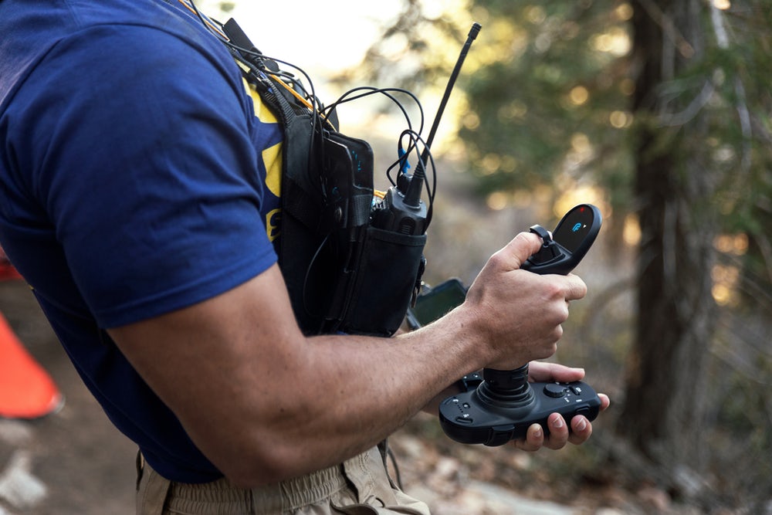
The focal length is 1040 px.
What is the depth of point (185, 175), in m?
0.844
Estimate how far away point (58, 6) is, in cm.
91.2
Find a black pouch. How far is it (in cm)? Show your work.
Pixel: (384, 282)
Edges: (363, 333), (404, 234)
Apparent size = √((404 - 363)² + (333 - 234)²) = 107 px
Real size ≈ 10.7 cm
Distance from the camera = focal length · real size / apparent size = 1040 · 10.7 / 107 = 104.0 cm
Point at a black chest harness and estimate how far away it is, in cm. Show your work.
Pixel: (336, 214)
Edges: (231, 19), (384, 334)
Apparent size = √((384 - 231)² + (334 - 19)²) = 350 px
Real size ≈ 34.7 cm
Distance from the camera = focal length · real size / apparent size = 1040 · 34.7 / 350 = 103.1 cm
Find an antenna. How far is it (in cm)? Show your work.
Pixel: (412, 187)
Edges: (395, 230), (475, 22)
Apparent size = √((475 - 395)² + (230 - 22)²) = 223 px
Real size ≈ 22.1 cm
Distance from the camera = focal length · real size / apparent size = 1040 · 22.1 / 223 = 103.1 cm
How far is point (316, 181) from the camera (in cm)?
103.1
